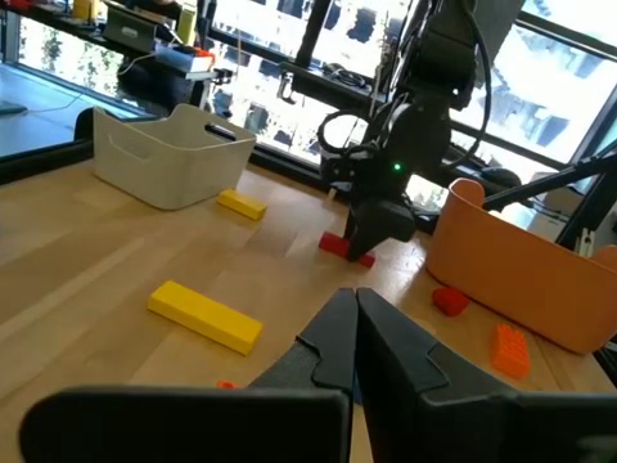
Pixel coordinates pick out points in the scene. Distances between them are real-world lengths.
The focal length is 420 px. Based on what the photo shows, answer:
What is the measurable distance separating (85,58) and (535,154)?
12.314ft

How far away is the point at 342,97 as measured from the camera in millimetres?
1201

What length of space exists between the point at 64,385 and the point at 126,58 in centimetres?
211.5

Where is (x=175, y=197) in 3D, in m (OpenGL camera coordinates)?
(-0.157, 0.040, -0.493)

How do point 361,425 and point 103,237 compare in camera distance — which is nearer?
point 361,425

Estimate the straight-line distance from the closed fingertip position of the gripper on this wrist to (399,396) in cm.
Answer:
4.6

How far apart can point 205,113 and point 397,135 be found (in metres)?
0.348

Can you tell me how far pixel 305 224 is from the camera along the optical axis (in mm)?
609

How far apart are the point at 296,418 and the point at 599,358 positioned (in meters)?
0.670

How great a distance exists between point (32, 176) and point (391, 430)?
1.694 feet

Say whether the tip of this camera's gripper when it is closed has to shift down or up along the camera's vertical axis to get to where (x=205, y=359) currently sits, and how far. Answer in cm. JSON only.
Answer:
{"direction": "down", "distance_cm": 7.6}

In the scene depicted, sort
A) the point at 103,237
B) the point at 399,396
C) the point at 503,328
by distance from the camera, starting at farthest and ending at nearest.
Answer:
the point at 503,328 > the point at 103,237 > the point at 399,396

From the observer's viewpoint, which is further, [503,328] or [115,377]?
[503,328]

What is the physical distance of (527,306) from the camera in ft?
1.742

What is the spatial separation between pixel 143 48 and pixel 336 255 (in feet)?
6.081

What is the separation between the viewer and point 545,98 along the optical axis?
3169 mm

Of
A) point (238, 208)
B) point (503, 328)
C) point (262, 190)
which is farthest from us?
point (262, 190)

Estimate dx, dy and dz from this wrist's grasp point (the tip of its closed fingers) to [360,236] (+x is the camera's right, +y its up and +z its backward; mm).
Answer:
(54, 15, -408)

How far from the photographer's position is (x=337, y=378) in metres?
0.061

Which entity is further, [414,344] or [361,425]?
[361,425]

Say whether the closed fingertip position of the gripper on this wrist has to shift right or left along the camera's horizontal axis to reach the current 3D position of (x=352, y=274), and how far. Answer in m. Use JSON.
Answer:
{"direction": "right", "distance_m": 0.044}

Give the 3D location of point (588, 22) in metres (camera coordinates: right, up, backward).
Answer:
(1.994, 1.490, -2.922)

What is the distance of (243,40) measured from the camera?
129.59 inches

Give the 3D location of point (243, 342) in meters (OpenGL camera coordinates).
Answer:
(-0.051, -0.088, -0.330)

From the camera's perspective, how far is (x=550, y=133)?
3.238 metres

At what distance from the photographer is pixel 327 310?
3.51 inches

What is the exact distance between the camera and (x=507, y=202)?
2.373ft
